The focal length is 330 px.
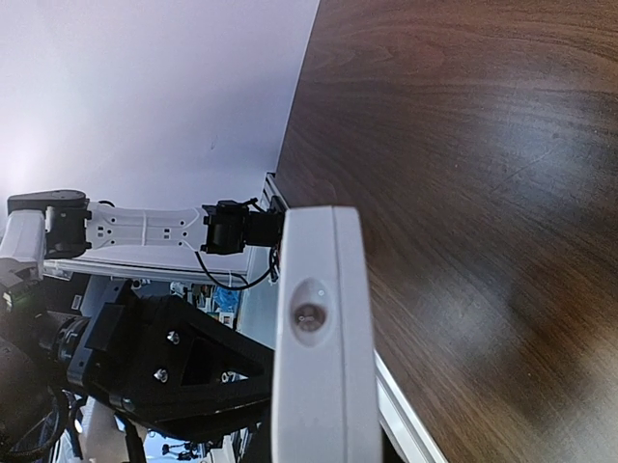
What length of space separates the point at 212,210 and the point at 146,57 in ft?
1.243

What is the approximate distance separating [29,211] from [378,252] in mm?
438

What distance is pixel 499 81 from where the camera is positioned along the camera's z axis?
0.186 meters

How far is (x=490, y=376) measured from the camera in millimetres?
176

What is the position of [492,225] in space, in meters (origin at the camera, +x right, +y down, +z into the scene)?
(0.117, -0.003, 0.192)

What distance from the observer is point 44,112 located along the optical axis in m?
0.524

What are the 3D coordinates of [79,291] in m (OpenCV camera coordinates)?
(-0.665, 0.177, 0.757)

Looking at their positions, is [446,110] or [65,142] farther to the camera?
[65,142]

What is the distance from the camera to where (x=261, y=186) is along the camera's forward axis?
0.766 meters

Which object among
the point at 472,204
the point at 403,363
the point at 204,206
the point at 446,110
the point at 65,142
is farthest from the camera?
the point at 65,142

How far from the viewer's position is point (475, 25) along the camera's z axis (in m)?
0.202

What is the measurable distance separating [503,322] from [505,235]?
5.4 cm

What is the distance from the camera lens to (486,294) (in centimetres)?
19.1

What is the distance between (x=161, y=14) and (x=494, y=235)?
701mm

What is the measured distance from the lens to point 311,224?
61mm

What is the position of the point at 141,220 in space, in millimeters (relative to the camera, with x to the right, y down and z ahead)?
(-255, -14, 440)

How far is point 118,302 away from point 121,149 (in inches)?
24.42

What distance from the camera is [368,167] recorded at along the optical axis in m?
0.347

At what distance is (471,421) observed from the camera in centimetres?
17.9

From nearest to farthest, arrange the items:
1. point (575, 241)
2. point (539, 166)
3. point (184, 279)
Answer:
point (575, 241) → point (539, 166) → point (184, 279)

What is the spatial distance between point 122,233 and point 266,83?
436mm

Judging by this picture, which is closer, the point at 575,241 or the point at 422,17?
the point at 575,241

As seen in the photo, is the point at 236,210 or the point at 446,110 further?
the point at 236,210
